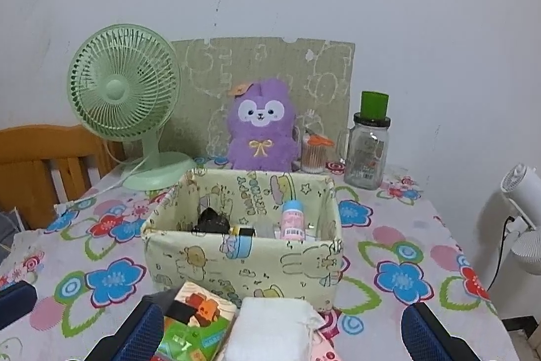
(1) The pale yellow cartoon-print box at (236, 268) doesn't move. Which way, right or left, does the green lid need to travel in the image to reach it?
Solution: left
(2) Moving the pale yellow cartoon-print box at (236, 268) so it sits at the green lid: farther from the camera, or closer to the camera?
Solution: farther
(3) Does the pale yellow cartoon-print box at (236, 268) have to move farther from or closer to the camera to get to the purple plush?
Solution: farther
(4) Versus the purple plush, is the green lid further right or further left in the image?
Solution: right
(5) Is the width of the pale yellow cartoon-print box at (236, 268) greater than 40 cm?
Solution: no
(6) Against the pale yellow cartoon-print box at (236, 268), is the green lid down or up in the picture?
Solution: up
